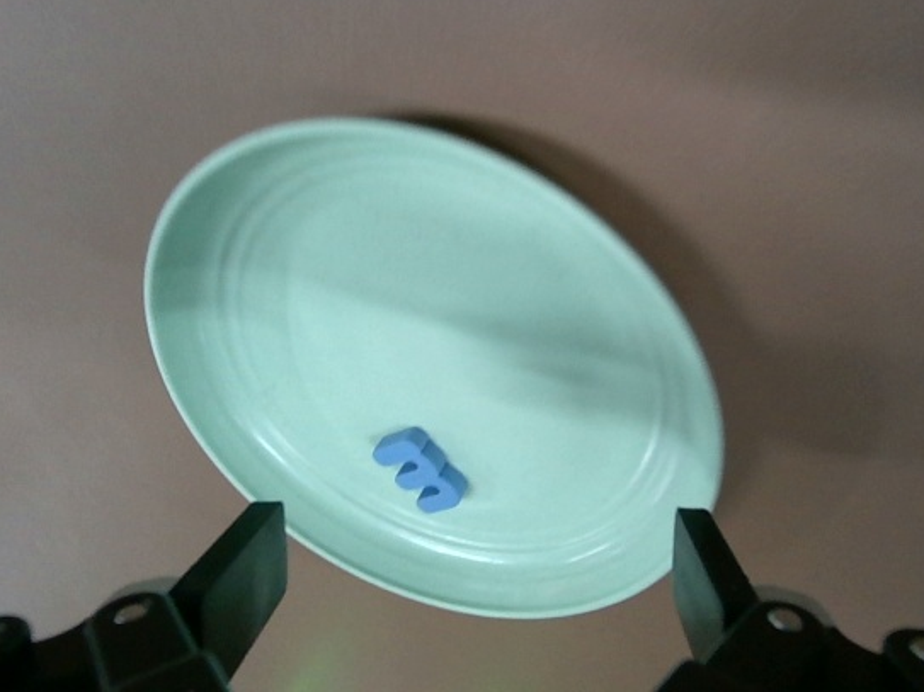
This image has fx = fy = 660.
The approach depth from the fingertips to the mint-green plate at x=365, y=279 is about 6.5 cm.
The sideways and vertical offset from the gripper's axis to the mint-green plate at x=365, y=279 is 4.3 cm to the left and 6.1 cm up.
